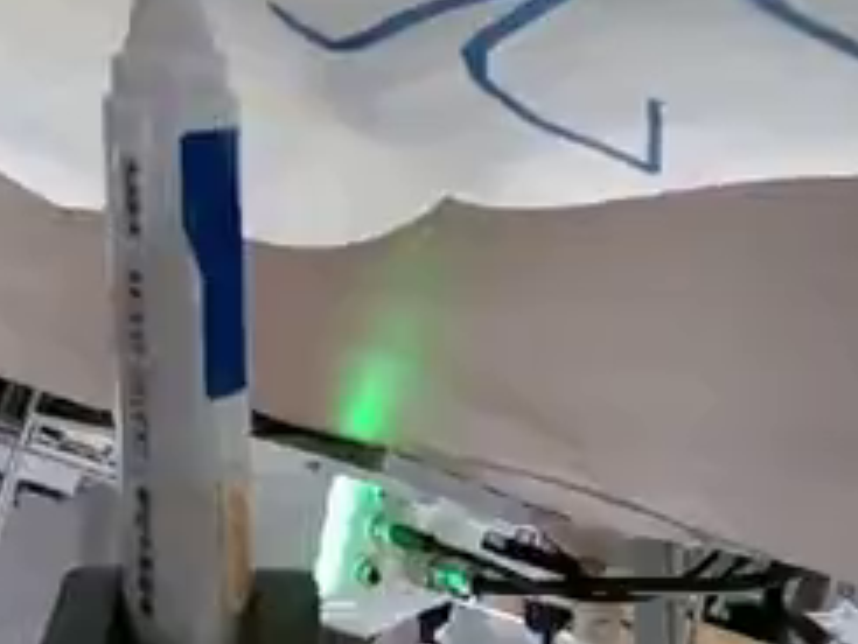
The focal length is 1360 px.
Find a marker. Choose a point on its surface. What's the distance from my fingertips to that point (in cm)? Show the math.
Where the fingertips would meet: pixel (199, 624), depth ≈ 15.6 cm
Marker: pixel (173, 110), depth ≈ 12.6 cm
Forward = object depth - fingertip depth = 12.6 - 15.6 = -3.0 cm
Right of the fingertips ≈ -0.1 cm
Down from the fingertips ≈ -5.8 cm
Distance = √(forward² + right² + down²) = √((-3.0)² + (-0.1)² + (-5.8)²) = 6.5 cm
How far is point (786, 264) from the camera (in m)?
0.245
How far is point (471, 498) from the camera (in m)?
0.876
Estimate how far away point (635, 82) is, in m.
0.165
